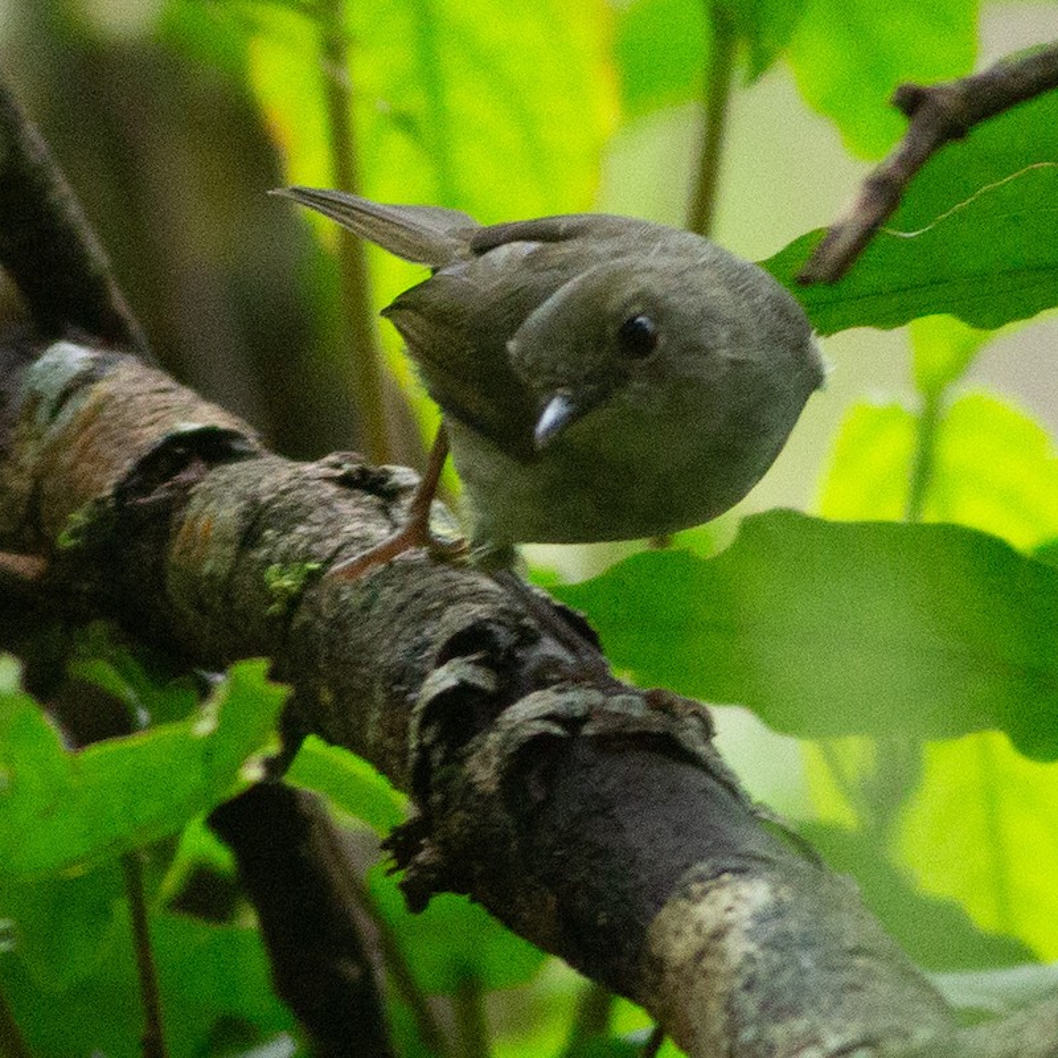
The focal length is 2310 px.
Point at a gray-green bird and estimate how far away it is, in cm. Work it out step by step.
Location: (586, 368)
Edges: (277, 192), (791, 426)
Size in the image = sqrt((791 - 277)^2 + (426 - 192)^2) = 565 px
Real size: about 10.4 cm
Distance from the camera = focal length * real size / size in the image = 2310 * 10.4 / 565 = 42.5 cm
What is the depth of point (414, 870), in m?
0.316
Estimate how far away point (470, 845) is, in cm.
31.3
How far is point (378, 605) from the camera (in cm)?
35.2
